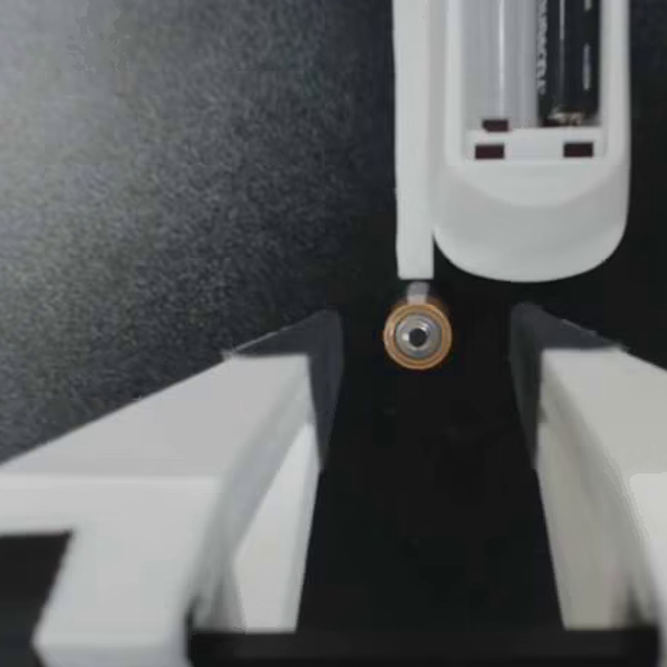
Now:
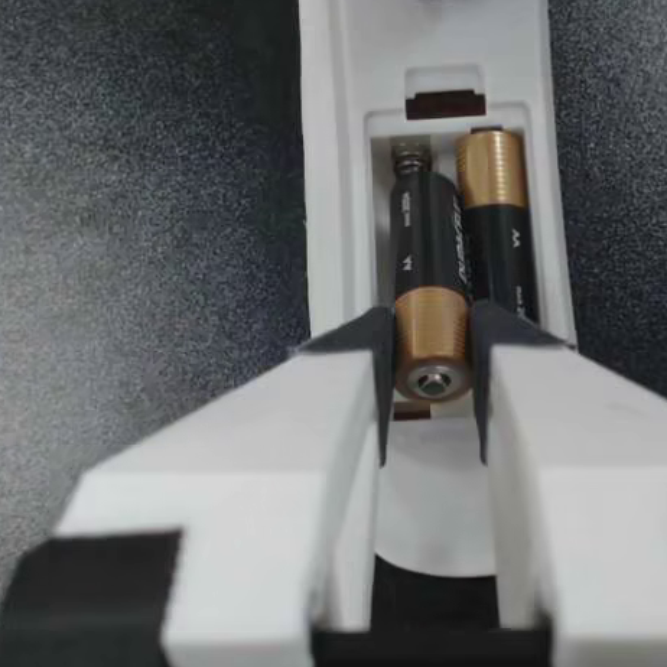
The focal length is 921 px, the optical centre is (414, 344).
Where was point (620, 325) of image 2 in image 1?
[666, 70]
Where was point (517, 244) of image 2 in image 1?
[588, 7]
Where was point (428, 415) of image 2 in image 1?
[502, 153]
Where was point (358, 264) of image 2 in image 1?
[450, 17]
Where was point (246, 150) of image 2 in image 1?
out of view
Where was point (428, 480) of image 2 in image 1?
[499, 206]
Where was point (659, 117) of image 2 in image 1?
out of view
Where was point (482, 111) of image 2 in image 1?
out of view
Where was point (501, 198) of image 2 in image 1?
out of view
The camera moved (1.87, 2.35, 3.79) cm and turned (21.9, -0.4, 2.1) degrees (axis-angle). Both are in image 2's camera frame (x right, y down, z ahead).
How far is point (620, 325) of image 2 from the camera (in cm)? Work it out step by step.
In image 1: (666, 70)
Lens distortion: small
Corrected for the turn = (666, 70) rotated by (-21.9, 0.4, -2.1) degrees = (660, 421)
Shift in y = 421 - 325 = 96 px
Pixels from centre = 421 - 344 = 77 px
Depth = (focal length * move down - pixels from centre * move ahead) / shift = (921 * 2.35 - 77 * 3.79) / 96 = (2164.35 - 291.83) / 96 = 1872.52 / 96 = 19.5 cm
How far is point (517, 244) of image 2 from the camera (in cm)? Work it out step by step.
In image 1: (588, 7)
Lens distortion: small
Corrected for the turn = (588, 7) rotated by (-21.9, 0.4, -2.1) degrees = (578, 367)
Shift in y = 367 - 244 = 123 px
Pixels from centre = 367 - 344 = 23 px
Depth = (focal length * move down - pixels from centre * move ahead) / shift = (921 * 2.35 - 23 * 3.79) / 123 = (2164.35 - 87.17) / 123 = 2077.18 / 123 = 16.9 cm
